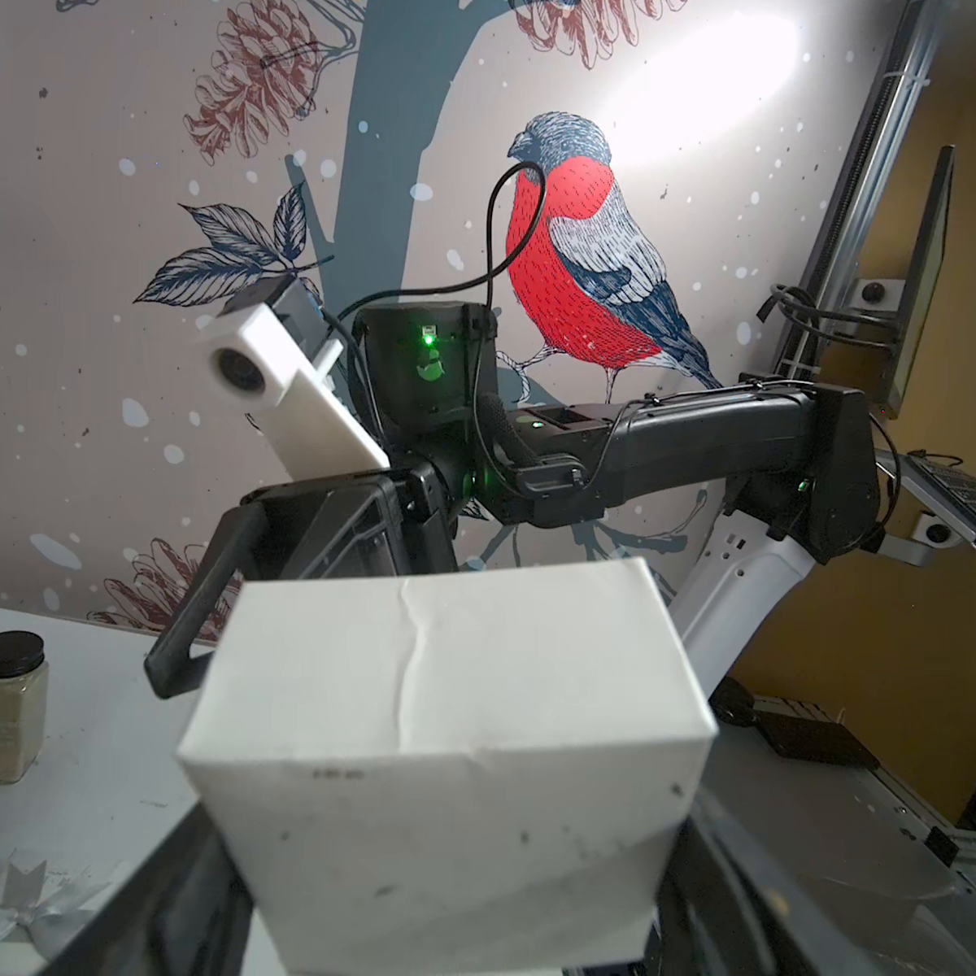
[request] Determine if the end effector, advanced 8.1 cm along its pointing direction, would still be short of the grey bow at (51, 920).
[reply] Yes
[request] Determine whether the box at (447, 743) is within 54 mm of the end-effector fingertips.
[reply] Yes
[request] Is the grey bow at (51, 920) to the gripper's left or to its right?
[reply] Left
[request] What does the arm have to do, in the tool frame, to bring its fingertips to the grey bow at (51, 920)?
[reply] 23.8 cm left; 27.9 cm down; 11.7 cm forward
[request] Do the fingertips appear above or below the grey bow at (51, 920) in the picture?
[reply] Above
